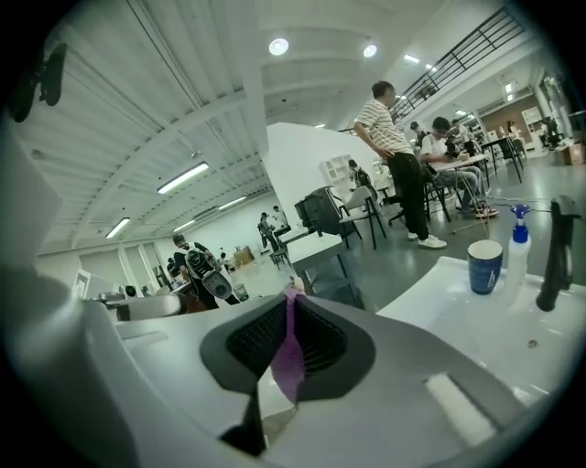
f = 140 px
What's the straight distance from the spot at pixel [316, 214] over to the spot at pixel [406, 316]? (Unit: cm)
254.1 centimeters
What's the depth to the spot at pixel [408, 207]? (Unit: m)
1.109 meters
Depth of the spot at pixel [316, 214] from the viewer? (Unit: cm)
269.9 centimeters
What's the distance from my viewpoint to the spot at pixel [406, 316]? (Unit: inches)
8.1 inches
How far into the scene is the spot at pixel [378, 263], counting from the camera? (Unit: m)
1.246 meters
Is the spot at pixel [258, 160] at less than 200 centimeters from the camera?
no
